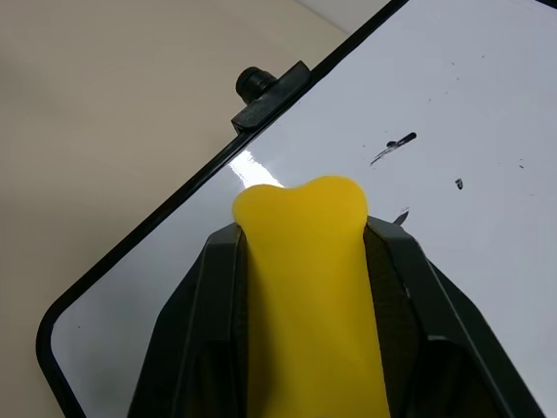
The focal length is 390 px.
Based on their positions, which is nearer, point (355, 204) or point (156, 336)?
point (156, 336)

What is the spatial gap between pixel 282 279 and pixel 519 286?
0.063 m

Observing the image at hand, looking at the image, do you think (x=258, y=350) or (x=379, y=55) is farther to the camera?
(x=379, y=55)

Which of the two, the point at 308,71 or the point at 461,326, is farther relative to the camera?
the point at 308,71

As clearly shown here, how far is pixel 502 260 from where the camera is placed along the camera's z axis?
106 mm

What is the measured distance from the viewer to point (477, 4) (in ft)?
0.448

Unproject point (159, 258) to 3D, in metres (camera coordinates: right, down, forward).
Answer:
(-0.036, 0.015, 0.117)

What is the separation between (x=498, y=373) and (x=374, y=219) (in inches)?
1.76

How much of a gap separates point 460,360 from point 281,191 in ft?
0.177

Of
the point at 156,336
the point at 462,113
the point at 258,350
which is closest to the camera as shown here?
the point at 156,336

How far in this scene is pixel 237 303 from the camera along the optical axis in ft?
0.229

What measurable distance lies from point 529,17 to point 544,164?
0.185 ft

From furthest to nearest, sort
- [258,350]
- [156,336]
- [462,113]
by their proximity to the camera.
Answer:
[462,113], [258,350], [156,336]

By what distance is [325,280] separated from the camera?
0.292 feet

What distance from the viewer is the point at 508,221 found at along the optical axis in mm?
109

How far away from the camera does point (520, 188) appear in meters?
0.112

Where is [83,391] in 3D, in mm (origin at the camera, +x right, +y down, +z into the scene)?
(-54, 50, 105)

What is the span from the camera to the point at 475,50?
0.130 meters

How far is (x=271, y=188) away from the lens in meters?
0.099

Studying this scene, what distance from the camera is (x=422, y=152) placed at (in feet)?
0.395

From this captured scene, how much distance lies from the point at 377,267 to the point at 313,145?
5.4 centimetres

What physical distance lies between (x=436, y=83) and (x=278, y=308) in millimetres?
92

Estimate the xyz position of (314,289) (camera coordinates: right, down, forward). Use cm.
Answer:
(0.8, 1.8, 8.8)
